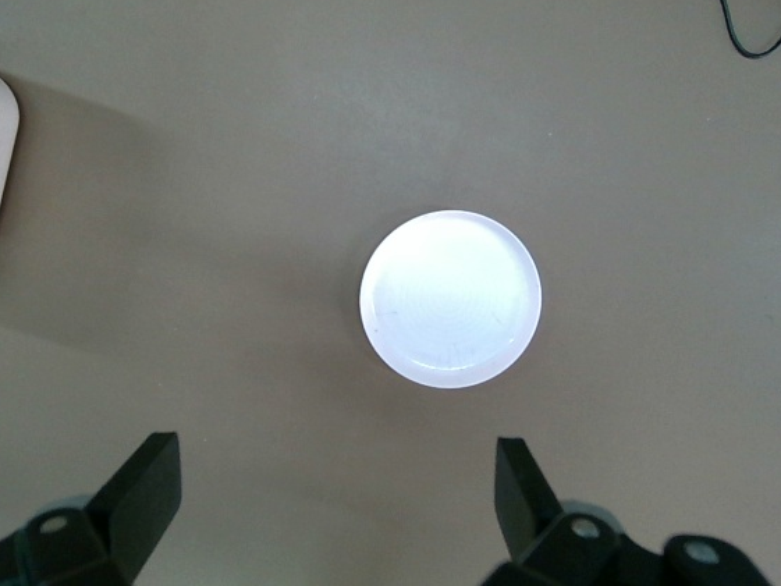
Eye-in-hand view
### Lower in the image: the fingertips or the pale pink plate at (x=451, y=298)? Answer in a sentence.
The fingertips are lower in the image.

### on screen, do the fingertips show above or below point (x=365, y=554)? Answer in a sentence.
In the image, the fingertips are above point (x=365, y=554).

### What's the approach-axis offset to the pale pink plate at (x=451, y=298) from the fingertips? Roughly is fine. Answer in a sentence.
To be level with the pale pink plate at (x=451, y=298), the gripper must still advance 39cm.

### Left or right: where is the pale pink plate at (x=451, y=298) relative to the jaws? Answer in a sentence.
Compared with the jaws, the pale pink plate at (x=451, y=298) is off to the right.

